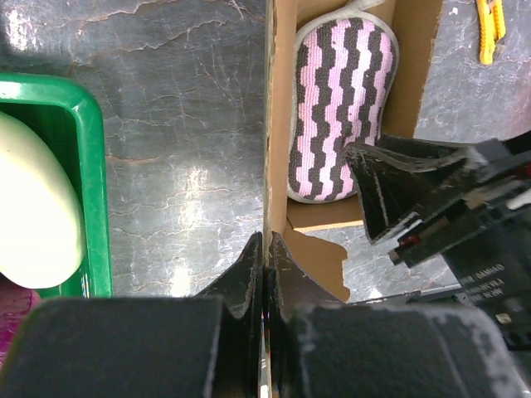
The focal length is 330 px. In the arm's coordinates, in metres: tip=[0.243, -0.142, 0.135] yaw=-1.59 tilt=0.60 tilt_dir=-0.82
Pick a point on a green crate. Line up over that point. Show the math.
Green crate: pixel (54, 114)
Going straight down, the gripper lands at: (194, 159)
Error right in the image: about -0.081 m
Error up in the image: about 0.046 m
Image right, in the arm's axes = (cos(yaw), sin(yaw)) = (cos(-1.59), sin(-1.59)) = (-0.019, -1.000)
Image up, in the arm's axes = (-sin(yaw), cos(yaw)) = (1.000, -0.019)
Move = error right * image right + error up * image up = -0.081 * (-0.019, -1.000) + 0.046 * (1.000, -0.019) = (0.048, 0.080) m
New position = tip + move = (0.243, -0.142) + (0.048, 0.080) = (0.291, -0.062) m
Distance to move = sqrt(0.048^2 + 0.080^2) = 0.093 m
Already lined up (within 0.02 m)? 0.093 >= 0.02, so no
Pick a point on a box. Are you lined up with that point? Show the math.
Box: pixel (411, 18)
Going straight down, the gripper lands at: (194, 159)
Error right in the image: about 0.158 m
Error up in the image: about 0.097 m
Image right, in the arm's axes = (cos(yaw), sin(yaw)) = (cos(-1.59), sin(-1.59)) = (-0.019, -1.000)
Image up, in the arm's axes = (-sin(yaw), cos(yaw)) = (1.000, -0.019)
Move = error right * image right + error up * image up = 0.158 * (-0.019, -1.000) + 0.097 * (1.000, -0.019) = (0.094, -0.160) m
New position = tip + move = (0.243, -0.142) + (0.094, -0.160) = (0.337, -0.302) m
Distance to move = sqrt(0.094^2 + (-0.160)^2) = 0.186 m
Lined up (within 0.02 m)? 0.186 >= 0.02, so no
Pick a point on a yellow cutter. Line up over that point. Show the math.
Yellow cutter: pixel (496, 25)
Going straight down, the gripper lands at: (194, 159)
Error right in the image: about 0.311 m
Error up in the image: about 0.095 m
Image right, in the arm's axes = (cos(yaw), sin(yaw)) = (cos(-1.59), sin(-1.59)) = (-0.019, -1.000)
Image up, in the arm's axes = (-sin(yaw), cos(yaw)) = (1.000, -0.019)
Move = error right * image right + error up * image up = 0.311 * (-0.019, -1.000) + 0.095 * (1.000, -0.019) = (0.089, -0.313) m
New position = tip + move = (0.243, -0.142) + (0.089, -0.313) = (0.332, -0.455) m
Distance to move = sqrt(0.089^2 + (-0.313)^2) = 0.325 m
Already lined up (within 0.02 m)? 0.325 >= 0.02, so no
